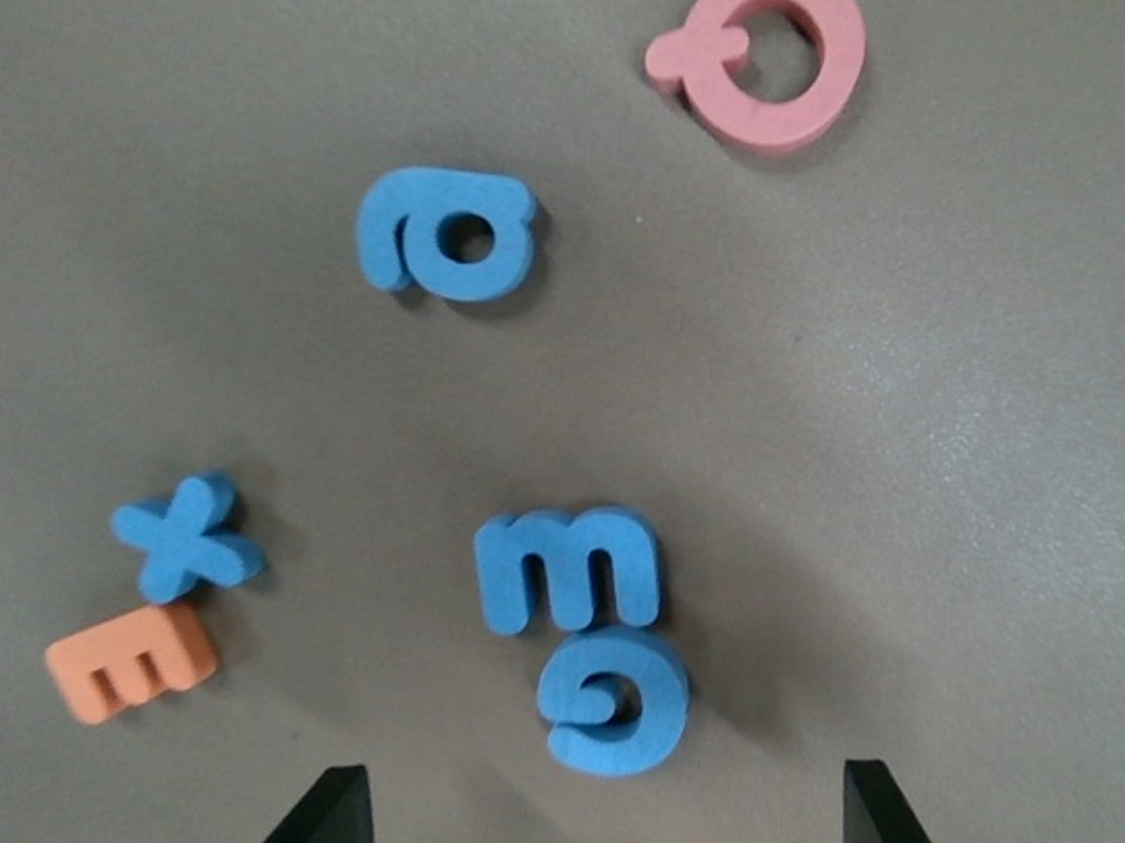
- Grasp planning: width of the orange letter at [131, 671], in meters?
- Around 0.020 m.
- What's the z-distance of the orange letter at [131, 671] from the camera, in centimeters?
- Around 17.2 cm.
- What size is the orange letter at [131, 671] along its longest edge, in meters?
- Around 0.034 m.
